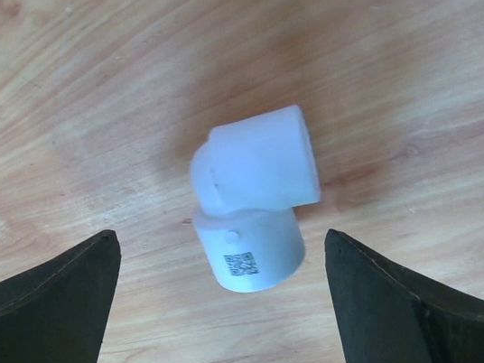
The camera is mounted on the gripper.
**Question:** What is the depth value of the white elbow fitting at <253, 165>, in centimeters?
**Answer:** About 12.3 centimeters.

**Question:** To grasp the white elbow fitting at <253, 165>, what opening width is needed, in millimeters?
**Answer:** About 47 millimeters.

